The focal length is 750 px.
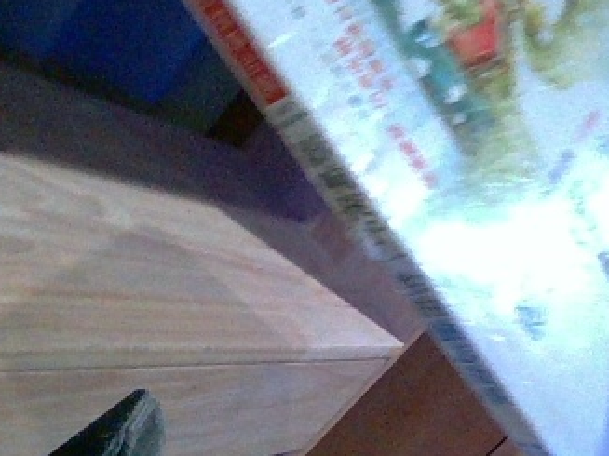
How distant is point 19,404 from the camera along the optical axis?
40.5 centimetres

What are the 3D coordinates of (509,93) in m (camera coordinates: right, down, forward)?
(0.054, -0.035, 0.193)

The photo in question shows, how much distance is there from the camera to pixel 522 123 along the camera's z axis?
7.53 inches

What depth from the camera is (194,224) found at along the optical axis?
628 mm

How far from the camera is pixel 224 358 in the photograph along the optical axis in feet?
1.68

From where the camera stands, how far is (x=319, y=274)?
2.356 ft

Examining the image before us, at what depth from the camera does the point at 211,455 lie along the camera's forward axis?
622 millimetres

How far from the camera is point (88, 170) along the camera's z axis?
0.58 m

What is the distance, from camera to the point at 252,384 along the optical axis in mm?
570

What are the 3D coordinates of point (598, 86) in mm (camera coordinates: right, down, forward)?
(91, -44, 224)

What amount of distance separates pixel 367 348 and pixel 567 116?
1.574 ft

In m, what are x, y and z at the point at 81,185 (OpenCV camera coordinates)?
(-0.157, -0.030, 0.551)

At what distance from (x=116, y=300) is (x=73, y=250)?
44 mm

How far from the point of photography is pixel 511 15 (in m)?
0.21
